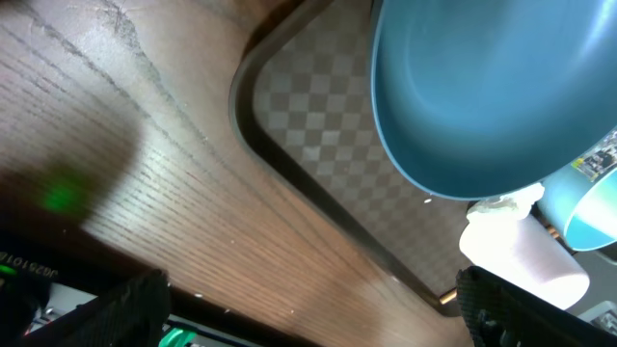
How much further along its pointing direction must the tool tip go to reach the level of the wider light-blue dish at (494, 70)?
About 15.7 cm along the axis.
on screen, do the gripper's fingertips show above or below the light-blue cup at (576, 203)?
The gripper's fingertips appear below the light-blue cup at (576, 203) in the camera image.
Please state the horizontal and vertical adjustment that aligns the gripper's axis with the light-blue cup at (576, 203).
Aligning the claw with the light-blue cup at (576, 203) in the gripper's frame takes 22.0 cm to the right and 6.2 cm down.
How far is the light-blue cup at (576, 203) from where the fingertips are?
I estimate 27.2 cm.
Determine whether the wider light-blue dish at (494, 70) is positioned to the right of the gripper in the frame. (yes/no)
Yes
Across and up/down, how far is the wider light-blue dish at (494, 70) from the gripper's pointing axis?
Move 12.9 cm to the right and 4.2 cm up.
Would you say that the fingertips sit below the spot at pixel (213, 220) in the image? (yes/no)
Yes.
